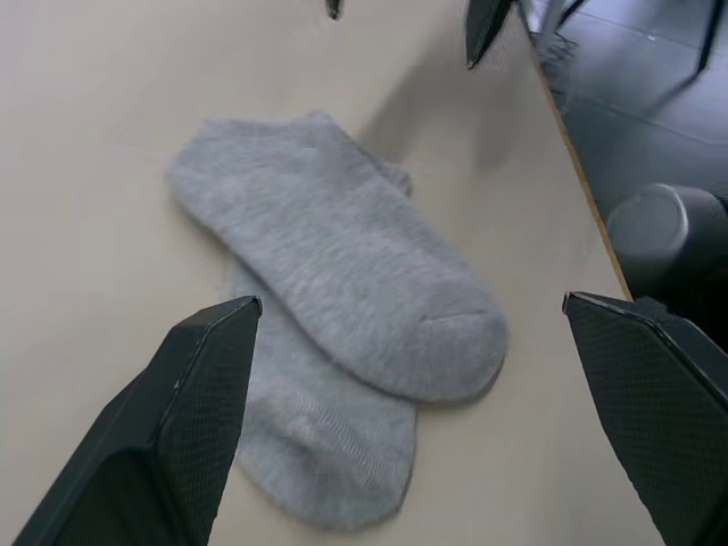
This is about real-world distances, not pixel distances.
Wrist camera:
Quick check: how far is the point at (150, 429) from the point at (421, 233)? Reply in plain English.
I'd say 16.7cm.

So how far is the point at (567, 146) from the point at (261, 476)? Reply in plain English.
That's roughly 23.0cm.

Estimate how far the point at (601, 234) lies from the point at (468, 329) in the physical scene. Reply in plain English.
Around 9.4cm.

